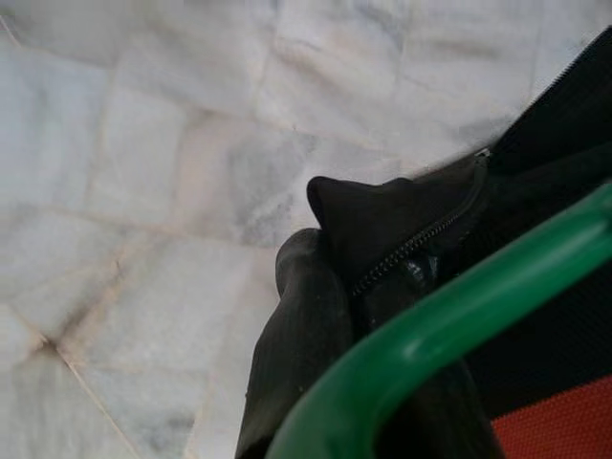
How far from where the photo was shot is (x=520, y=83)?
861 mm

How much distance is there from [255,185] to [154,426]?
430 mm

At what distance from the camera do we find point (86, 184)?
653mm

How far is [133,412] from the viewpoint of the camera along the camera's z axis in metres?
0.597

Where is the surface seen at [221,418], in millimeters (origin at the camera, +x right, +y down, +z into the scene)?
(-140, 299, 615)

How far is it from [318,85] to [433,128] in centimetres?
25.8

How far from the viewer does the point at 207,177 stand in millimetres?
693

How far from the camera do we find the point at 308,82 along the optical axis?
77.8cm

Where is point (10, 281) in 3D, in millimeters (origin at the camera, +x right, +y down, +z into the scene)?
(-477, 78, 609)

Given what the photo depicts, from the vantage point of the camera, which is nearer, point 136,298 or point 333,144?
point 136,298

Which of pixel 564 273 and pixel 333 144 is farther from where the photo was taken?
pixel 333 144

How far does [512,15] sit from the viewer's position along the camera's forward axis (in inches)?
35.02

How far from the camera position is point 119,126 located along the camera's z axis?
686 millimetres

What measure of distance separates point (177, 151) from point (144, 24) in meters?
0.296

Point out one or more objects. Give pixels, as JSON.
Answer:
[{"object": "green hanger", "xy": [449, 335]}]

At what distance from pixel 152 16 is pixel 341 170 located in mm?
498

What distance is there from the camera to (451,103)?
0.829 m

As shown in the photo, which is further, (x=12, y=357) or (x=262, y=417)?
(x=12, y=357)
